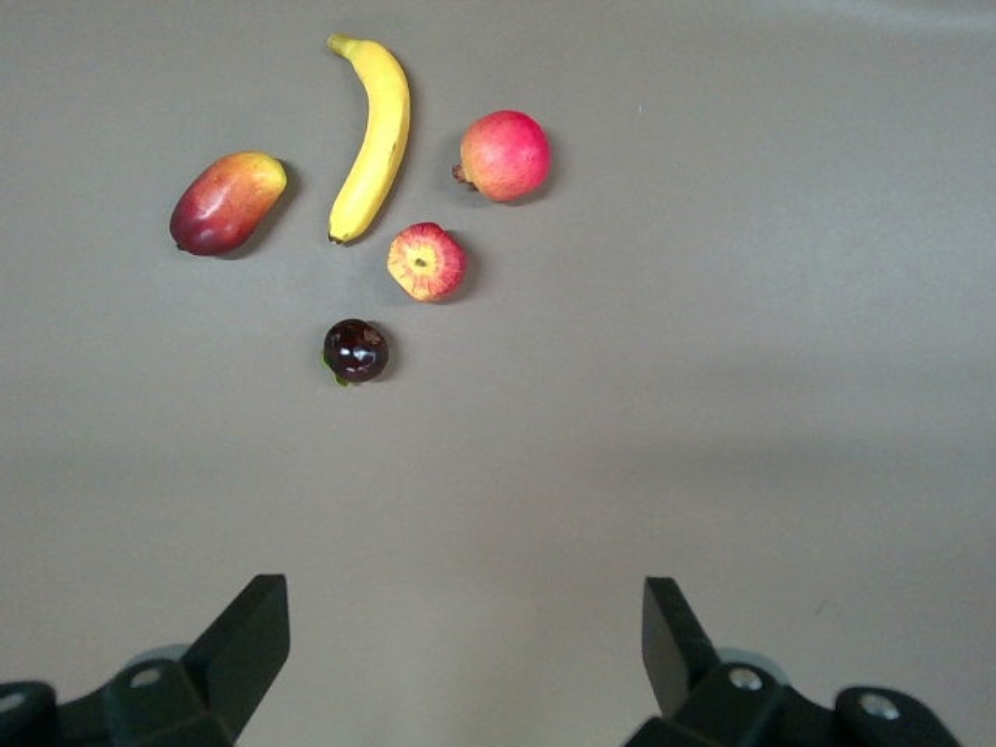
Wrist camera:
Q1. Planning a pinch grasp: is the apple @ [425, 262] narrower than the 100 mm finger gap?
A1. Yes.

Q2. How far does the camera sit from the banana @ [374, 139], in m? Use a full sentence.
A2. The z-distance from the camera to the banana @ [374, 139] is 0.543 m.

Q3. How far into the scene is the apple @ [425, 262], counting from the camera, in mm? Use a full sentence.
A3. The distance between the lens and the apple @ [425, 262] is 527 mm.

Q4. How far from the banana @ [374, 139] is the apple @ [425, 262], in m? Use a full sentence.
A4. The apple @ [425, 262] and the banana @ [374, 139] sit about 0.125 m from each other.

